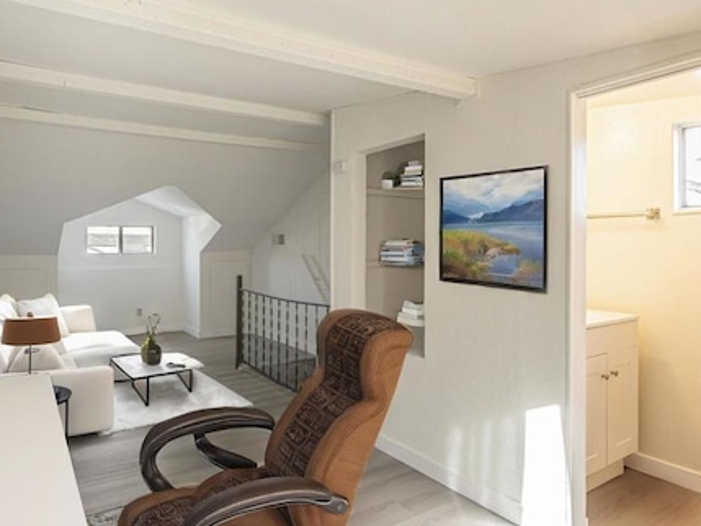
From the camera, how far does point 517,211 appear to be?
2.77m

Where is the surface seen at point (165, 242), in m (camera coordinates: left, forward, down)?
(2.94, 8.16, -0.33)

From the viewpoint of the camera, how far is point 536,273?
8.80 feet

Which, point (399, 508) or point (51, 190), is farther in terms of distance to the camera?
point (51, 190)

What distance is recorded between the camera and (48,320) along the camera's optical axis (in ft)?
10.3

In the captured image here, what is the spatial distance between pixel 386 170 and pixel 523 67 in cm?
153

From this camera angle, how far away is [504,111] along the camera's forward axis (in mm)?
2836

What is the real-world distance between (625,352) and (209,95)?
10.6 ft

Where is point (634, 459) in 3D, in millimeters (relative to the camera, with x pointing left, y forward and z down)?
(-1862, 3424, 1286)

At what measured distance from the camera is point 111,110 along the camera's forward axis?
4.19 m

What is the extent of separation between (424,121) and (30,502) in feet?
9.45

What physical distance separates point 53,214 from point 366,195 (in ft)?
12.8

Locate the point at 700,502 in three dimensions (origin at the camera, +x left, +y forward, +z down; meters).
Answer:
(-2.00, 3.00, 1.37)

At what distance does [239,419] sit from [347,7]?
170 cm

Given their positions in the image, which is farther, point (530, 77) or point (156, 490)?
point (530, 77)

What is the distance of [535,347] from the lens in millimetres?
2722

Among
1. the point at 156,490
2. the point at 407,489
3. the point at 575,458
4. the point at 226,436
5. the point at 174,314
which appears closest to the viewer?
the point at 156,490

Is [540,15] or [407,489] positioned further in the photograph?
[407,489]

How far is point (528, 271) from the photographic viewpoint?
2.72 metres

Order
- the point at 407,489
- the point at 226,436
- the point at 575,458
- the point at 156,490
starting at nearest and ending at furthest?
the point at 156,490
the point at 575,458
the point at 407,489
the point at 226,436

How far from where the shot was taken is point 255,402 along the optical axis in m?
4.70

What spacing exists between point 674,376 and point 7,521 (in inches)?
139

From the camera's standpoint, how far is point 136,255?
791 cm
